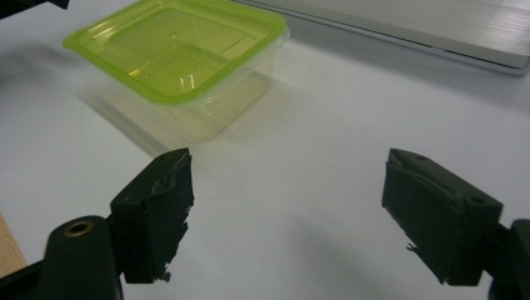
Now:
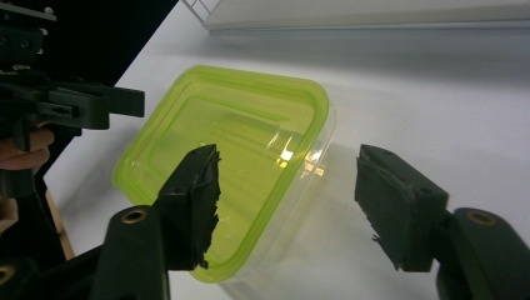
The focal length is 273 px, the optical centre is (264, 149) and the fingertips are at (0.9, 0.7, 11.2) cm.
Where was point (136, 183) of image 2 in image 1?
[94, 52]
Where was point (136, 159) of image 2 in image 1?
[98, 34]
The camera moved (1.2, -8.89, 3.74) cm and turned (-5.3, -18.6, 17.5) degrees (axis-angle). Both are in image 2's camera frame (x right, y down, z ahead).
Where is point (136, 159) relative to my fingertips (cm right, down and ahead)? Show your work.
Same point in image 1: (98, 34)
Lens distortion: small
With the camera's turn undone = (98, 34) rotated by (5.3, 18.6, -17.5) degrees = (172, 60)
Disparity in y = 60 - 159 = -99 px
Pixels from centre = 60 - 149 = -89 px
Depth = (focal length × move down - pixels from centre × move ahead) / disparity = (273 × (-8.89) - (-89) × 3.74) / (-99) = (-2426.97 - (-332.86)) / (-99) = -2094.11 / (-99) = 21.2 cm
Right of the camera = (x - centre x) × depth / focal length = (136 - 264) × 21.2 / 273 = -9.9 cm
Down from the camera = (y - centre y) × depth / focal length = (159 - 149) × 21.2 / 273 = 0.8 cm
From the fingertips = (right, down, depth) - fingertips = (-9.9, 0.8, 21.2) - (0.9, 0.7, 11.2) = (-10.8, 0.1, 10.0) cm
Between the fingers? no
